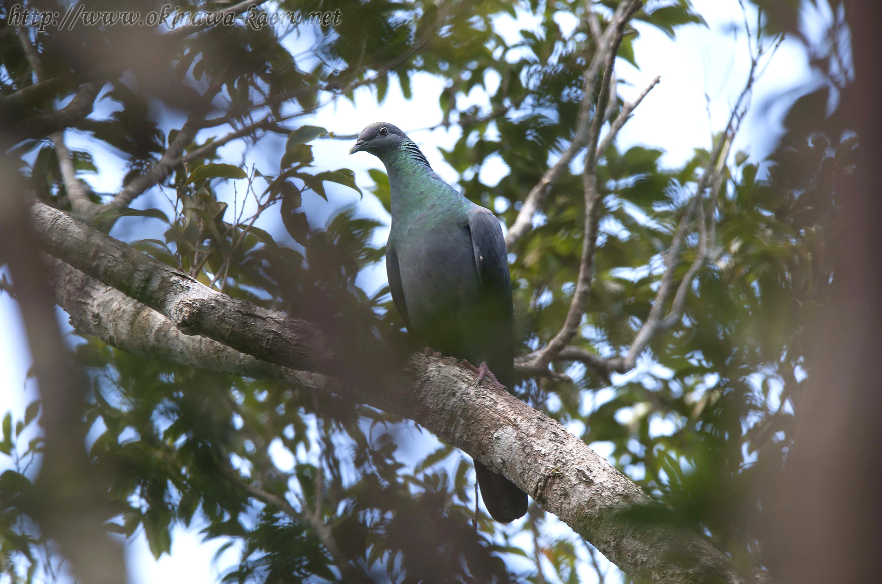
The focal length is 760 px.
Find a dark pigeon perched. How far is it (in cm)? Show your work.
Position in the image: (448, 277)
Edges: (398, 129), (522, 514)
Size in pixels = √((522 - 398)² + (514 - 129)²) = 404 px
True size ≈ 37.0 cm
Distance from the camera = focal length · true size / size in pixels = 760 · 37.0 / 404 = 69.6 cm
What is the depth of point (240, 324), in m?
0.466
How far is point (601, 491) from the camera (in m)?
0.427
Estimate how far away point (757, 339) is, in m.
0.339
